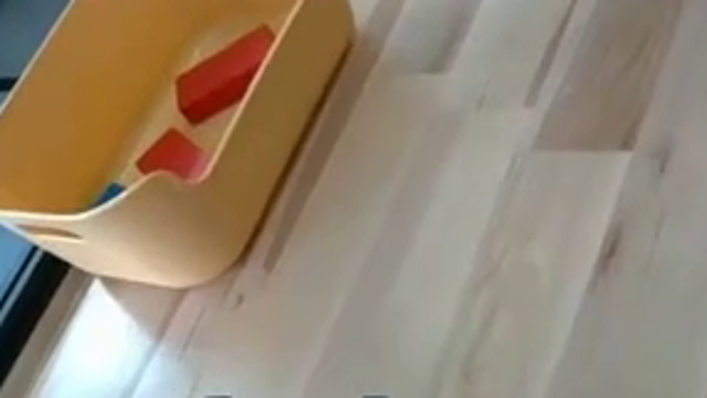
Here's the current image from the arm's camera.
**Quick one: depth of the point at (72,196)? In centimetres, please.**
42.4

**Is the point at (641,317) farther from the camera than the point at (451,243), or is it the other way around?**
point at (451,243)

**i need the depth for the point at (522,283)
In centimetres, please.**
29.4

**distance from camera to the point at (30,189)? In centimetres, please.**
40.4

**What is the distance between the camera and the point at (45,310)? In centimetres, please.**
41.6

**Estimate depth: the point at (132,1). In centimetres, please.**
45.8

